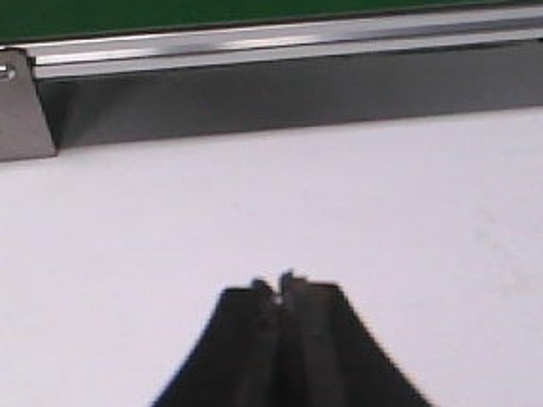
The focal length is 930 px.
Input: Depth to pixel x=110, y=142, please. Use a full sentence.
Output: From the viewpoint of this photo, pixel x=110, y=142 is 38.0 centimeters away.
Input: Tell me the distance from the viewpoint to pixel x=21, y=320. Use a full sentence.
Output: The range from the camera to pixel x=21, y=320 is 34.3 centimeters.
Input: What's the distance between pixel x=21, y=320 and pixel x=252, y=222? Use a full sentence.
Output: distance from pixel x=21, y=320 to pixel x=252, y=222 is roughly 9.3 centimeters
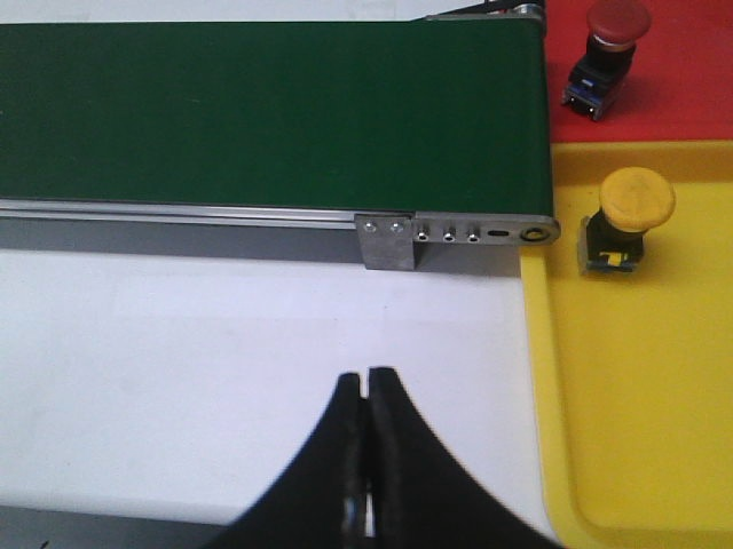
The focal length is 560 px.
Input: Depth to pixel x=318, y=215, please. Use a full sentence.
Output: From the viewpoint of this photo, pixel x=318, y=215 is 32.6 centimeters away.
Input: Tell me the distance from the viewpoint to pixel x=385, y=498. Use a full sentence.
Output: The range from the camera to pixel x=385, y=498 is 7.4 centimeters.
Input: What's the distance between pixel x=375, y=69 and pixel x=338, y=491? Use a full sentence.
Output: distance from pixel x=375, y=69 to pixel x=338, y=491 is roughly 33.1 centimeters
